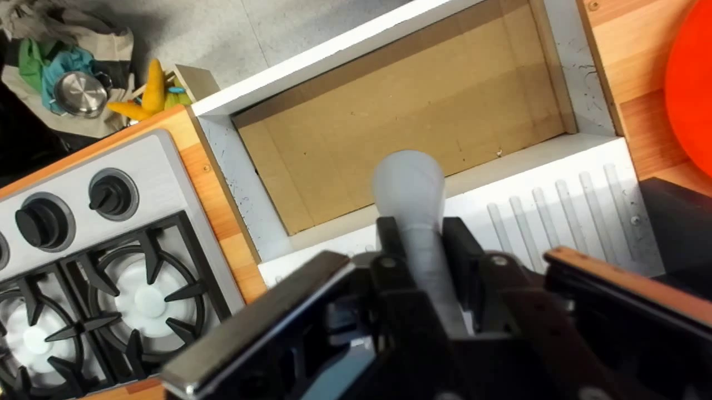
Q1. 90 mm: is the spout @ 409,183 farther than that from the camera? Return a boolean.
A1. True

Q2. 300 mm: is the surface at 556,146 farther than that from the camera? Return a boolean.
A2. True

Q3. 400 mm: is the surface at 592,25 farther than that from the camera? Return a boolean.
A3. False

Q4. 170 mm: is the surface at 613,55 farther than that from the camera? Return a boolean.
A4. True

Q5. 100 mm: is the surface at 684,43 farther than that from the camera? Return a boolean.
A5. True

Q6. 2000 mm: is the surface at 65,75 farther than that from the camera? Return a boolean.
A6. False

